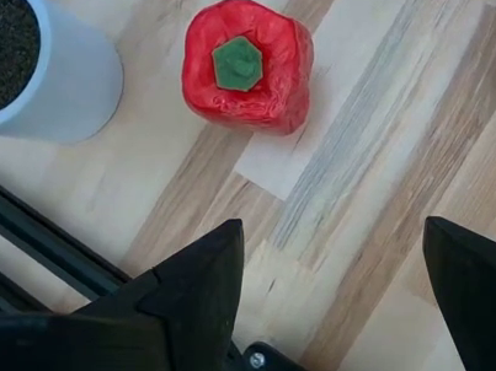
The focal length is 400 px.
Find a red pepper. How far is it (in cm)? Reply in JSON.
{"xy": [250, 54], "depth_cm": 20.4}
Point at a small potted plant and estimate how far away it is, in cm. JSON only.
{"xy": [15, 69], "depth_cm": 23.0}
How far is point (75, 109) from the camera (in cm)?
25.4
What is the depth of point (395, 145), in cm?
26.5
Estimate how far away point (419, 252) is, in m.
0.26
